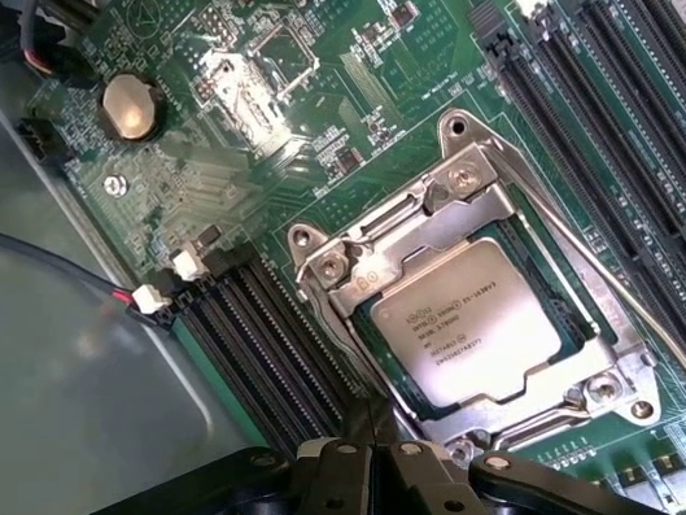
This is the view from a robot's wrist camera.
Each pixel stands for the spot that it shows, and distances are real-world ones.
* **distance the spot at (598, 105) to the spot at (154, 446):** 15.8 centimeters
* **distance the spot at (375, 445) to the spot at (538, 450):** 6.3 centimeters
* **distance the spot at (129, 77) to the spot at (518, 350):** 14.6 centimeters
